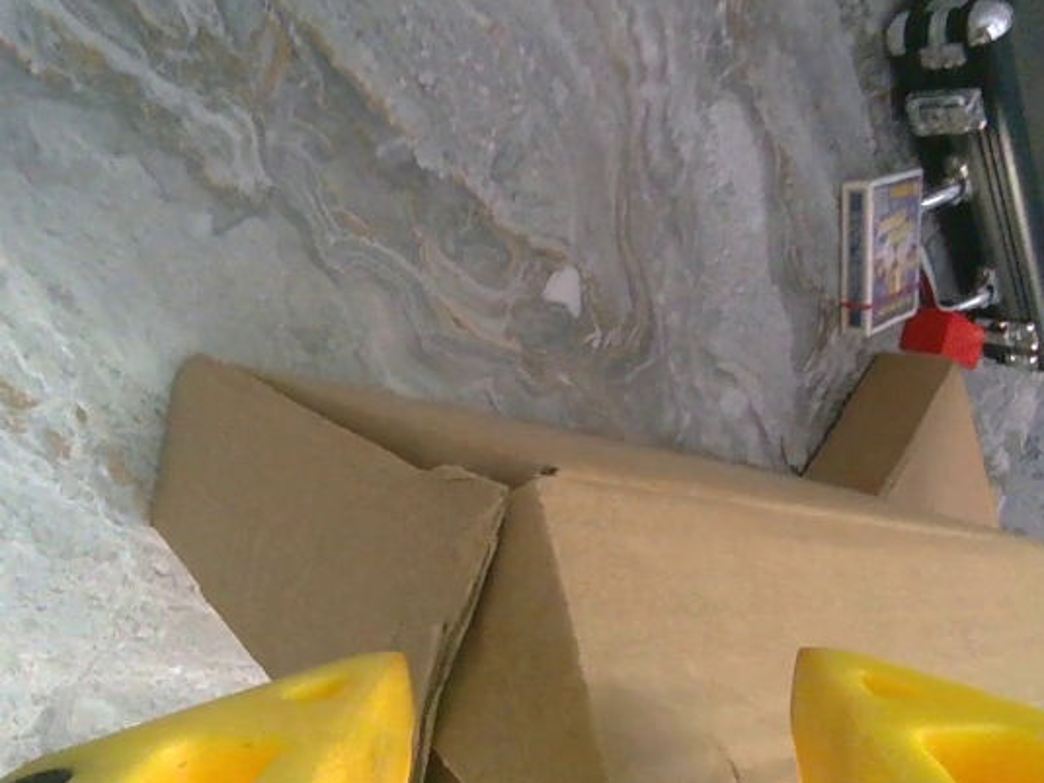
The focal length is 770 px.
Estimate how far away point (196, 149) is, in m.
0.215
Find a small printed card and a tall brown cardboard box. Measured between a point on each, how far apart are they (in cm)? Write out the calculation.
Small printed card: pixel (879, 207), depth: about 42.6 cm
Tall brown cardboard box: pixel (602, 608), depth: about 10.7 cm
Offset across the image: about 21.2 cm
Depth offset = 42.6 - 10.7 = 31.9 cm
Distance = sqrt(offset across the image^2 + depth offset^2) = sqrt(21.2^2 + 31.9^2) = 38.3 cm
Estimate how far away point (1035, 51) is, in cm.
40.7
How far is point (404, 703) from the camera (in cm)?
9.1
